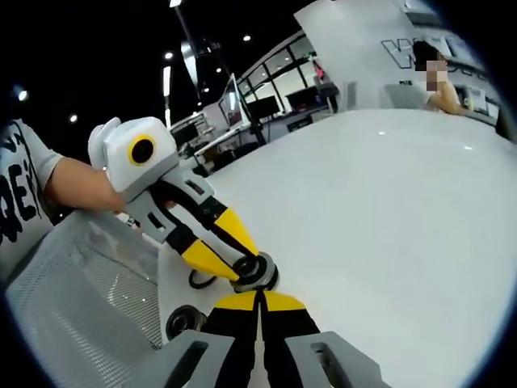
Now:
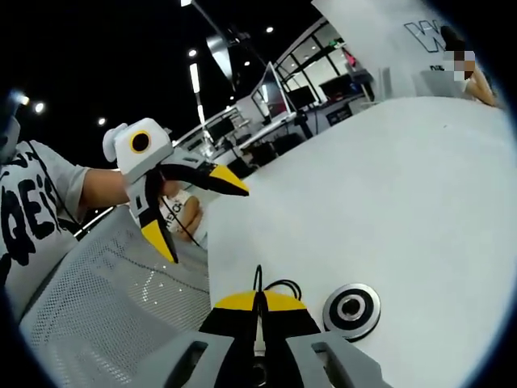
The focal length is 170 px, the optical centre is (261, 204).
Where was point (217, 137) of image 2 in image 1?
[181, 142]
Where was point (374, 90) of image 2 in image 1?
[338, 102]
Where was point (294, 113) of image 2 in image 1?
[249, 123]
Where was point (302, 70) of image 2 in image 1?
[272, 80]
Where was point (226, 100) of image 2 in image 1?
[193, 106]
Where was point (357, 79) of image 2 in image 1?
[323, 92]
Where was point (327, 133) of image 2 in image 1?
[277, 142]
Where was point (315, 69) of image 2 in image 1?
[284, 80]
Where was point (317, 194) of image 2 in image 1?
[251, 192]
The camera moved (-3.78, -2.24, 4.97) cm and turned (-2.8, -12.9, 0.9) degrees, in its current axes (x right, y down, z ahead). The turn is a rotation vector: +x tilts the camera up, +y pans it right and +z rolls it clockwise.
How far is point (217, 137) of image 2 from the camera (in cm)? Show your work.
In image 1: (181, 142)
Lens distortion: too large to triangulate
Depth by eye ≈ 310.3 cm
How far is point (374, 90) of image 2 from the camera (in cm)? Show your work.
In image 1: (338, 102)
Lens distortion: too large to triangulate
Depth by eye ≈ 129.5 cm
